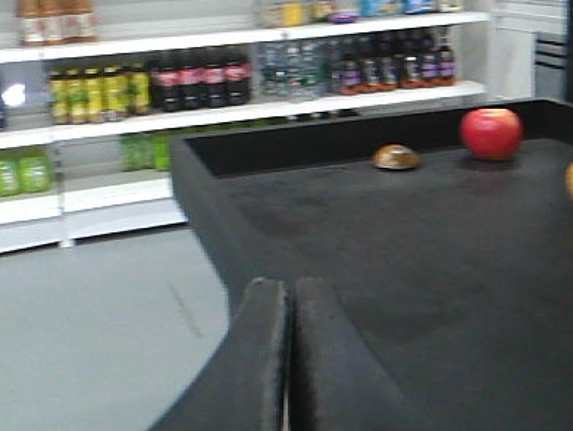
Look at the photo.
Guess how far the surface at <175, 303> is from the lens. (Unit: meters) Number only.
2.27
Range to the surface at <163, 81>, in meters? Number only.
2.81
Which is the closer of the two, the surface at <80, 300> or the surface at <410, 177>?
surface at <410, 177>
I need to know if the surface at <369, 390> is closer than 0.1 m to the camera. Yes or no?
Yes
Tell me which of the surface at <343, 225> and the surface at <31, 350> sits nearer to the lens.
surface at <343, 225>
